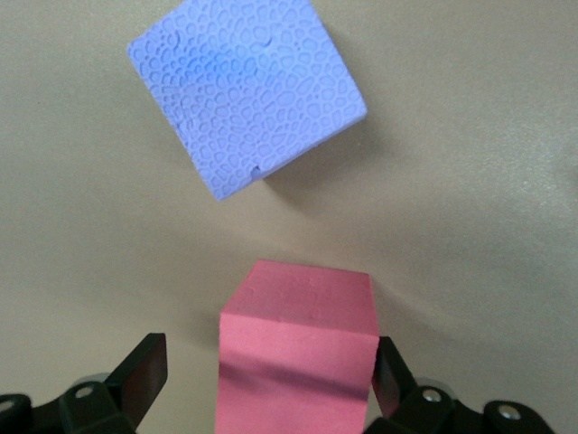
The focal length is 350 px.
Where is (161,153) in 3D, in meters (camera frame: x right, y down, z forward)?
(-0.068, -0.035, 0.182)

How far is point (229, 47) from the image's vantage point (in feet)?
0.352

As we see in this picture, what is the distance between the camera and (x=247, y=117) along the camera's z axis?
112 millimetres

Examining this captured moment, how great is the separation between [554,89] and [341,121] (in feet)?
0.360

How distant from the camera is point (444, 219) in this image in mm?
169

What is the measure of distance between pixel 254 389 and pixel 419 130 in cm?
13.3

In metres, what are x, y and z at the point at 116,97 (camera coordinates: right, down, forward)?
(-0.090, -0.064, 0.179)

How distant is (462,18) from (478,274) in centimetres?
11.7

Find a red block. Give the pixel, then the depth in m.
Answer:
[299, 348], 0.129 m

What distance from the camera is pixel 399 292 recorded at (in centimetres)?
18.1

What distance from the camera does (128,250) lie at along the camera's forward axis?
0.198 meters

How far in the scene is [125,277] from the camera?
20.3 centimetres

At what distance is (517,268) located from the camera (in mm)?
170

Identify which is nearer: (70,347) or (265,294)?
(265,294)

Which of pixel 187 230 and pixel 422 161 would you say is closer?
pixel 422 161

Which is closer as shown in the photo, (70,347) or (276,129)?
(276,129)

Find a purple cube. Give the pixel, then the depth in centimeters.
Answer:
(245, 90), 11.0 centimeters

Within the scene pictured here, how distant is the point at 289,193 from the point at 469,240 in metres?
0.091

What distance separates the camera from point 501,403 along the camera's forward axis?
98 mm
